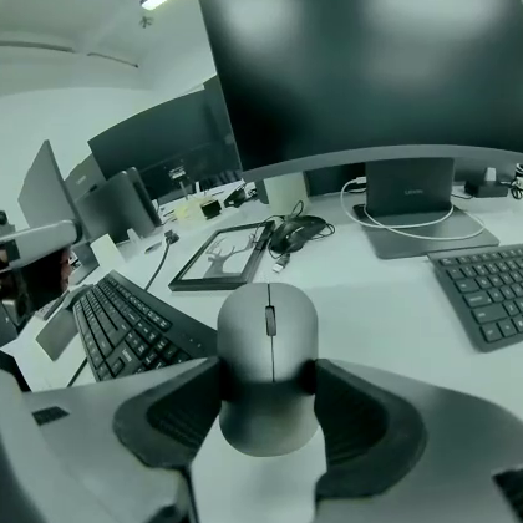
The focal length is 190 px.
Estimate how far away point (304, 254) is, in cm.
29.2
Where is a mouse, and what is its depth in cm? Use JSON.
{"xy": [294, 232], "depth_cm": 30.6}
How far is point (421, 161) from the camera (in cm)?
24.6
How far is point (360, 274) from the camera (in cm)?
22.6
